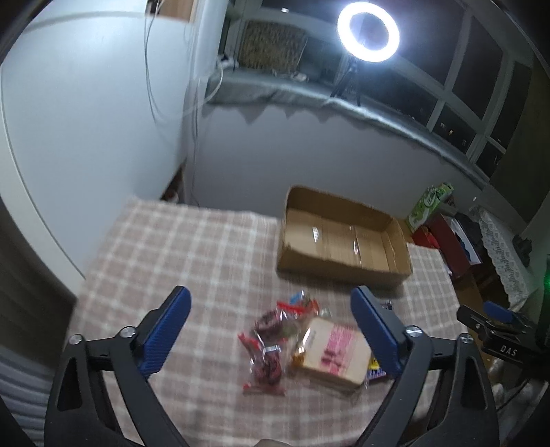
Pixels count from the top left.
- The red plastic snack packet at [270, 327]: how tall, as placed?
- 3.4 centimetres
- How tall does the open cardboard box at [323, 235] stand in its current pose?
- 6.4 centimetres
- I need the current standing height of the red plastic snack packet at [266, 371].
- 2.9 centimetres
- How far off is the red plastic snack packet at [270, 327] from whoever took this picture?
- 25.5 centimetres
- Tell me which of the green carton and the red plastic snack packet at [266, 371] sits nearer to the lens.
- the red plastic snack packet
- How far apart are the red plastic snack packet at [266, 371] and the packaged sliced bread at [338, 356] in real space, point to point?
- 9.5 centimetres
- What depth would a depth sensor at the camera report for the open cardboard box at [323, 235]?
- 42.9 centimetres
